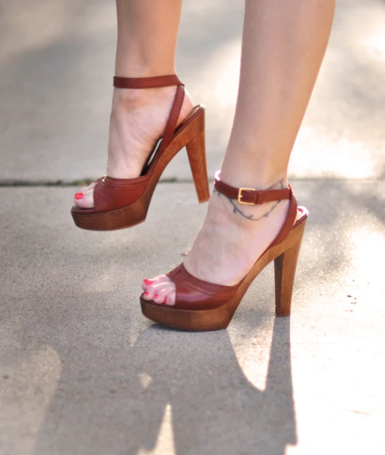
### Quick one: depth of the leather strap around ankle near (262, 199)?
Options: 659.1 centimetres | 192.8 centimetres | 104.3 centimetres | 356.5 centimetres
104.3 centimetres

### Quick one: depth of the brown leather platform sandal near (228, 299)?
Options: 217.3 centimetres | 107.3 centimetres
107.3 centimetres

### Quick one: depth of the spot at (268, 95)?
Options: 100.2 centimetres | 36.8 centimetres | 60.7 centimetres | 22.3 centimetres
100.2 centimetres

### Quick one: depth of the spot at (282, 254)?
Options: 25.2 centimetres | 52.8 centimetres | 110.6 centimetres
110.6 centimetres

### Quick one: depth of the spot at (37, 206)?
Options: 102.8 centimetres | 149.1 centimetres | 216.1 centimetres
149.1 centimetres

### Quick one: depth of the spot at (97, 260)?
Options: 128.3 centimetres | 189.4 centimetres | 413.2 centimetres | 279.8 centimetres
128.3 centimetres

### Quick check: how far is the leather strap around ankle near (262, 199) from the brown leather platform sandal near (228, 299)?
Options: 22.1 centimetres | 4.8 centimetres | 8.0 centimetres | 13.3 centimetres
13.3 centimetres

### The spot at (37, 206) and the spot at (97, 260): distance?
Options: 53.0 centimetres | 25.8 centimetres | 12.5 centimetres
25.8 centimetres

